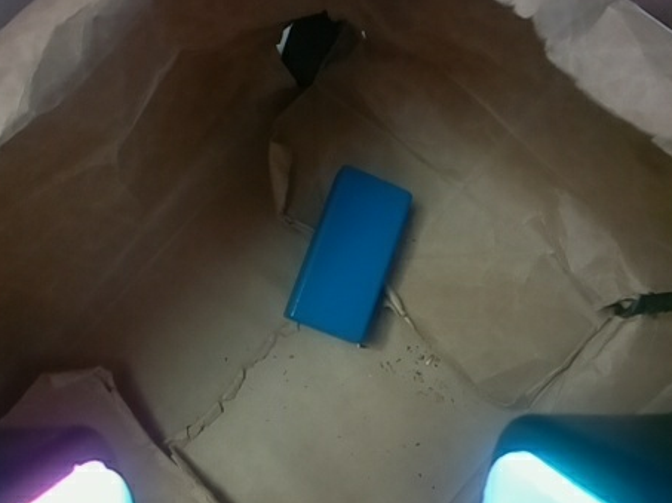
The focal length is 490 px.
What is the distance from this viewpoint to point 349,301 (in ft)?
0.574

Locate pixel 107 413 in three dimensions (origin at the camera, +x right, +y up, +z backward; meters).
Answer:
(-0.087, -0.062, -0.176)

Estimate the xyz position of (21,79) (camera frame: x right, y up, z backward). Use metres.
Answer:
(-0.056, 0.032, -0.083)

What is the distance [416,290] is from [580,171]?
69 millimetres

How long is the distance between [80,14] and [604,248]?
170 mm

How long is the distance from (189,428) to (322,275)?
8.2cm

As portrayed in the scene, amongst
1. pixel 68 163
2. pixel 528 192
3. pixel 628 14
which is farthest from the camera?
pixel 528 192

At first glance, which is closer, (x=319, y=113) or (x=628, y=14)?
(x=628, y=14)

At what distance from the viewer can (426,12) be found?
5.53 inches

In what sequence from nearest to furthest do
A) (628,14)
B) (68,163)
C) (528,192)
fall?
(628,14), (68,163), (528,192)

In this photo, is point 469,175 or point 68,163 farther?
point 469,175

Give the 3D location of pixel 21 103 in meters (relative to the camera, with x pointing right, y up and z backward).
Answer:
(-0.056, 0.027, -0.083)

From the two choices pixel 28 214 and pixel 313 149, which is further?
pixel 313 149

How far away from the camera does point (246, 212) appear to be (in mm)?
203

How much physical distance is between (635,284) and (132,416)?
0.612 feet

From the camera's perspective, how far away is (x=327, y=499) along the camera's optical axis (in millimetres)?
177

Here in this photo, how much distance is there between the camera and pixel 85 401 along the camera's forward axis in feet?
0.568

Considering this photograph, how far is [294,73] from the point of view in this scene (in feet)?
0.668

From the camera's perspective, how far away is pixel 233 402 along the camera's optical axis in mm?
188

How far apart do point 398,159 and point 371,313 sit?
0.211 feet

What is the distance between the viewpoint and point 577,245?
0.182 meters

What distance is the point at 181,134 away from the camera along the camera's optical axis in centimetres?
17.9
